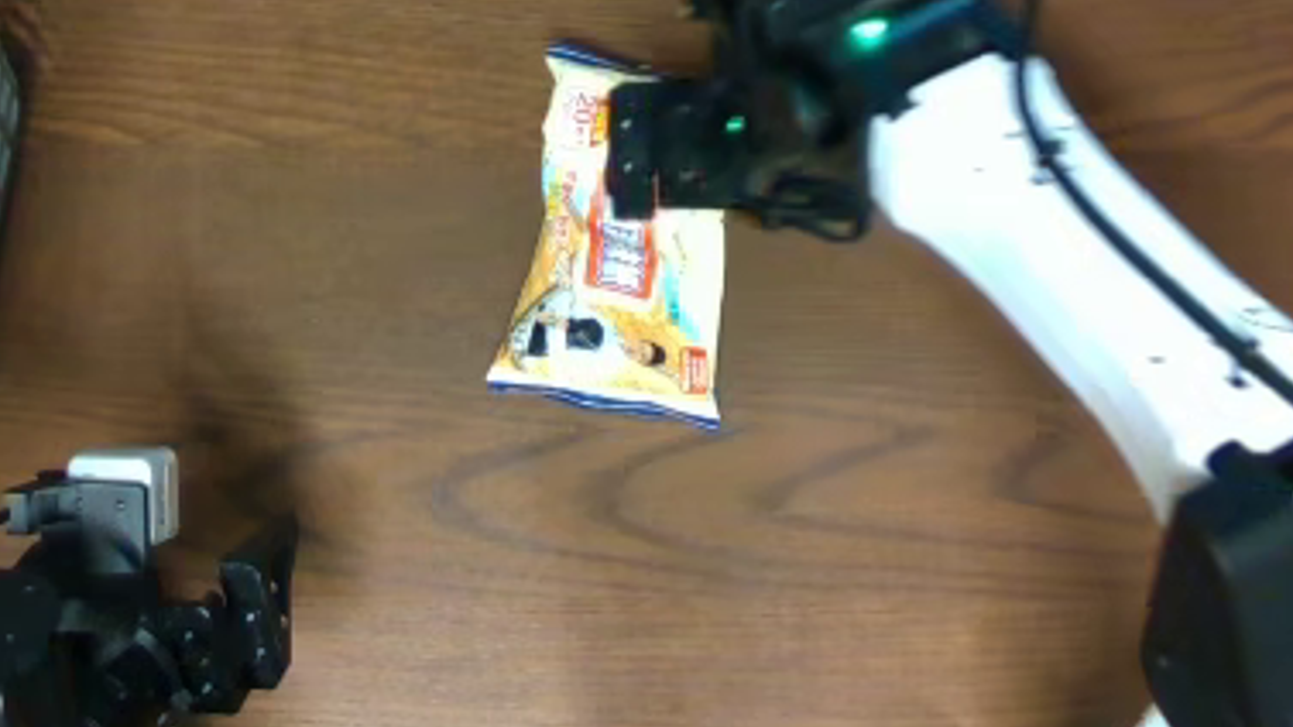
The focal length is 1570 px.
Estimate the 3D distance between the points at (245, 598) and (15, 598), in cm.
13.0
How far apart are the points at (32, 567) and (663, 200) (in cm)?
32.4
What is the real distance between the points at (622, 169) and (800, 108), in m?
0.18
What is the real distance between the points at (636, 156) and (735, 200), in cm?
5.3
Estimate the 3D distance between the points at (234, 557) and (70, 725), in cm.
11.9
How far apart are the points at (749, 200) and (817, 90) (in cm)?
16.9
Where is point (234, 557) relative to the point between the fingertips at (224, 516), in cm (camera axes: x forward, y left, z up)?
-8.0, -2.1, -0.5
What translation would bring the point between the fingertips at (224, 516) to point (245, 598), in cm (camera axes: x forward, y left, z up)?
-8.2, -2.6, -2.3
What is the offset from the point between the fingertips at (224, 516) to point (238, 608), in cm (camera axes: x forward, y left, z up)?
-8.1, -2.3, -2.8
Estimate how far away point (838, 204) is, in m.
0.76
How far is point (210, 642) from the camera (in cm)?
69.5
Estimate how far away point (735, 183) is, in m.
0.74
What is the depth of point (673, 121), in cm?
74.5
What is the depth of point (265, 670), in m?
0.73
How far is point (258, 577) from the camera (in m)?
0.71
